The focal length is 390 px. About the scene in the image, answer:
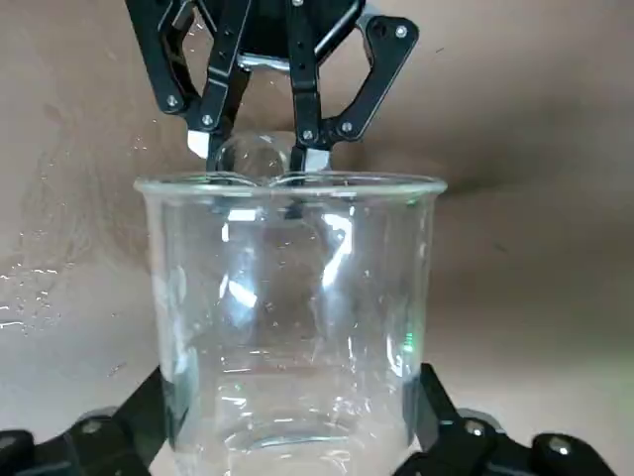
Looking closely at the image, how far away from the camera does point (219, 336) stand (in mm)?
184

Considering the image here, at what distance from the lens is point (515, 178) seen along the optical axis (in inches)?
15.38

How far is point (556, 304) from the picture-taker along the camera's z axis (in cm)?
41.3

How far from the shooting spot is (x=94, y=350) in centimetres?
34.5

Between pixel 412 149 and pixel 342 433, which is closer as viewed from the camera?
pixel 342 433

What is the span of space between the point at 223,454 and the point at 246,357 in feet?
0.142

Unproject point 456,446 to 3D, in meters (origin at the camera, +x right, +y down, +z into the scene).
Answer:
(0.032, 0.048, 0.089)

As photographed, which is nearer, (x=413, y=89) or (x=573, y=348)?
(x=413, y=89)

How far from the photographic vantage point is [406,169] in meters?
0.372

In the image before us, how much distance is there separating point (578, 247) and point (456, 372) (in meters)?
0.188

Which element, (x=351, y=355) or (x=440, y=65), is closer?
(x=351, y=355)

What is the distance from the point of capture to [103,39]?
320 mm

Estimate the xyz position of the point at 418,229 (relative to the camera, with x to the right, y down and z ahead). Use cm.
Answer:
(6.9, -1.0, 26.5)

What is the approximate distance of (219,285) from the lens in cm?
18.6

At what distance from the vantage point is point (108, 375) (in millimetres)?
349

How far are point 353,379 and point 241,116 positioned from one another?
244 millimetres

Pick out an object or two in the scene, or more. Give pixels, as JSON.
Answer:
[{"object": "beaker", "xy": [298, 316]}]

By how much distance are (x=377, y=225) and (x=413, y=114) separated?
19.1 cm
